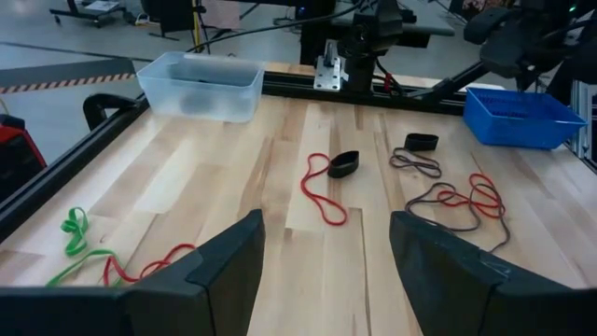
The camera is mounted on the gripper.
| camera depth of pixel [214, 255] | 7.2 centimeters |
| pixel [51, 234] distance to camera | 30.5 centimeters |
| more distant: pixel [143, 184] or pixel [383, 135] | pixel [383, 135] |
